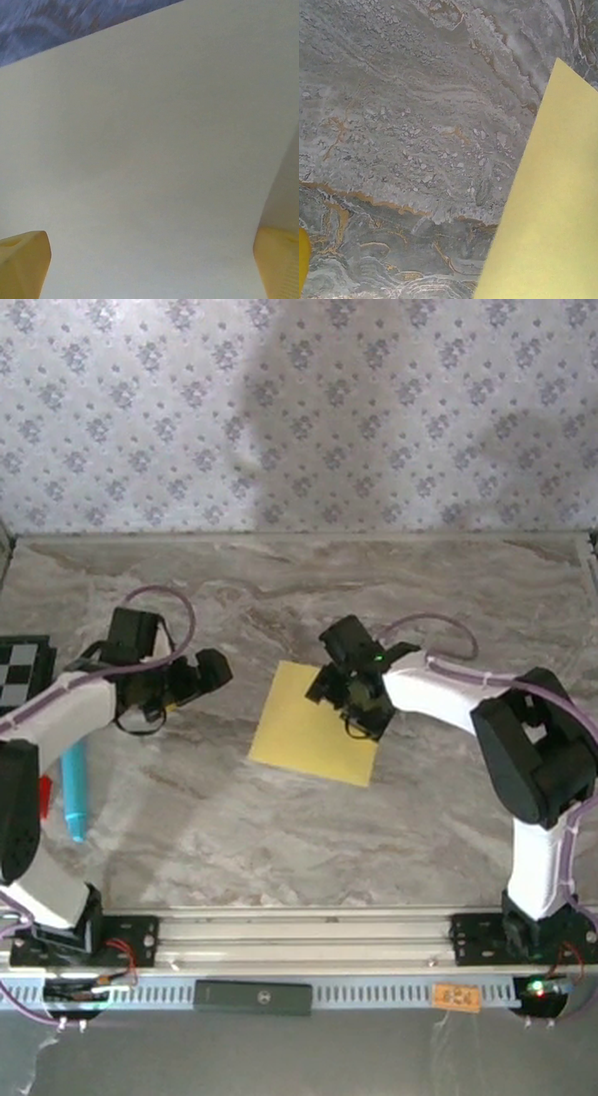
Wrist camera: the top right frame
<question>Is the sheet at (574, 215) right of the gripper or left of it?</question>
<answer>Right.</answer>
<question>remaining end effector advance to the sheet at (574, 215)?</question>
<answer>Approx. 4.6 inches.</answer>
